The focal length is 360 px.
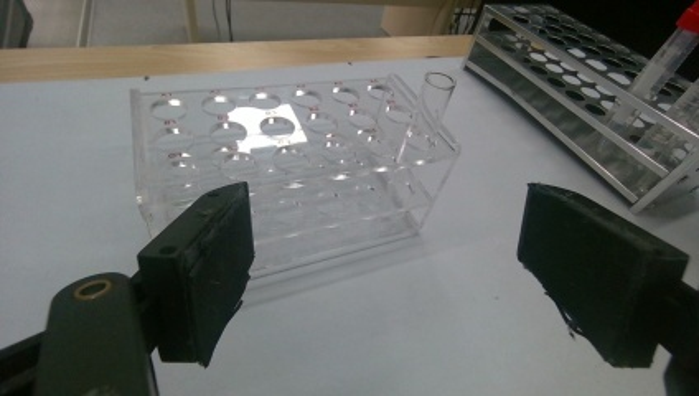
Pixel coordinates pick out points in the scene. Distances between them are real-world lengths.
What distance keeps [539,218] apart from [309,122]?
12.7 centimetres

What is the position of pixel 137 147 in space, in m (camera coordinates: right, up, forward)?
(-0.090, 0.022, 0.152)

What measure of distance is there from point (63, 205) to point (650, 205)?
0.43 meters

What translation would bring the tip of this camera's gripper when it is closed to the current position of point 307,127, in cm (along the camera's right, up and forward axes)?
(-3.1, 3.8, 7.3)

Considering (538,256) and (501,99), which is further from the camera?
(501,99)

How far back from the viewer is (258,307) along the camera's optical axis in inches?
7.39

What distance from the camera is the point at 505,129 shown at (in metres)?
0.35

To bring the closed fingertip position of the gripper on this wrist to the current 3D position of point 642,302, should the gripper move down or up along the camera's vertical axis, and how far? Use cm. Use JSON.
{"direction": "down", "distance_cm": 1.8}

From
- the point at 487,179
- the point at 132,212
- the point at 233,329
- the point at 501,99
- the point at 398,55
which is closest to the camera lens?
the point at 233,329

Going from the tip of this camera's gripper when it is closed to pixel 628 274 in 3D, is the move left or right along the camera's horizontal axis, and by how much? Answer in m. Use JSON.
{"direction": "right", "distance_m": 0.043}

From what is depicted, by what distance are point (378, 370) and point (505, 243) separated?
0.428 feet

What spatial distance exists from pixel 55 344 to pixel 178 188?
0.10 meters

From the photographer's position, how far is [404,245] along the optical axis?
23.3cm

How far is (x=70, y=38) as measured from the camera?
1.58m

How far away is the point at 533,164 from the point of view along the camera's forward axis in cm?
32.1

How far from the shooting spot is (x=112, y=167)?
0.24 meters

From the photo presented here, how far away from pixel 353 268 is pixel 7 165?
225 mm

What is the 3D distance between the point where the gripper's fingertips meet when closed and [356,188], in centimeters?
8.6

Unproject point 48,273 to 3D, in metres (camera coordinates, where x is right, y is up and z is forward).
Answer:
(-0.154, -0.038, 0.181)

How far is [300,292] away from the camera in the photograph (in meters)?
0.20

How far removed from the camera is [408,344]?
18.8 centimetres

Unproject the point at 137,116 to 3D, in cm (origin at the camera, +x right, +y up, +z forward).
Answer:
(-9.8, 3.8, 16.5)

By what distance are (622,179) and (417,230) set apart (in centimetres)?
19.6

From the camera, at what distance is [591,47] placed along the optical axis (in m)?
0.34

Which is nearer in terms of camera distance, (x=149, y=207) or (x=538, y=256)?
(x=538, y=256)

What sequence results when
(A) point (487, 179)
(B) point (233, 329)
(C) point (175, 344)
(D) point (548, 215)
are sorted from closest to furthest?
(C) point (175, 344) → (D) point (548, 215) → (B) point (233, 329) → (A) point (487, 179)

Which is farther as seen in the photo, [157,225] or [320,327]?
[320,327]
